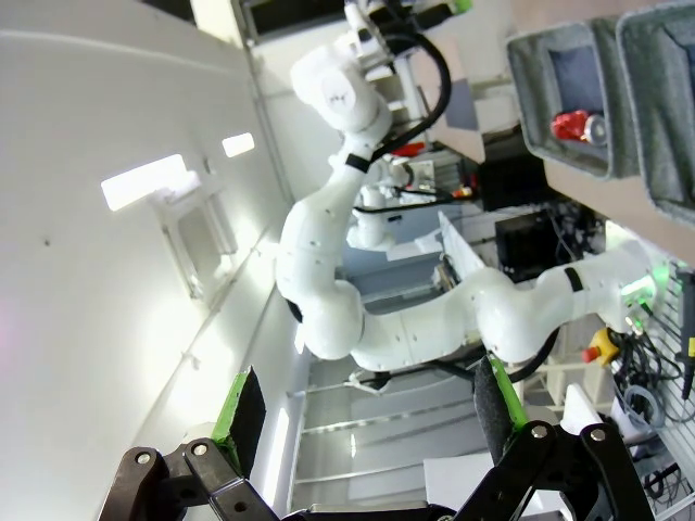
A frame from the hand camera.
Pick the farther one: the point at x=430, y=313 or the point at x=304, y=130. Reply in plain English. Of the point at x=430, y=313 and the point at x=304, y=130, the more remote from the camera is the point at x=304, y=130.
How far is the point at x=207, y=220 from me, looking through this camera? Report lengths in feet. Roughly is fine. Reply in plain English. The range from the camera to the point at x=207, y=220 is 10ft.
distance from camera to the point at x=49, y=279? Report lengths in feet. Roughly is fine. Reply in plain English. The estimated depth of the point at x=49, y=279 from the camera is 5ft.
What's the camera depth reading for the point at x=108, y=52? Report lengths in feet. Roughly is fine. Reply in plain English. The z-distance from the camera to the point at x=108, y=52 is 7ft.
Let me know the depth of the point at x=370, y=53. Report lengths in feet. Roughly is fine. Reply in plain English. From the viewpoint of this photo, the point at x=370, y=53 is 2ft away.
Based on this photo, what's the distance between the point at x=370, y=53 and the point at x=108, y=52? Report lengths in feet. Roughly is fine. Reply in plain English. The segment joining the point at x=370, y=53 and the point at x=108, y=52 has a length of 8ft.
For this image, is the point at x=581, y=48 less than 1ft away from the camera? No
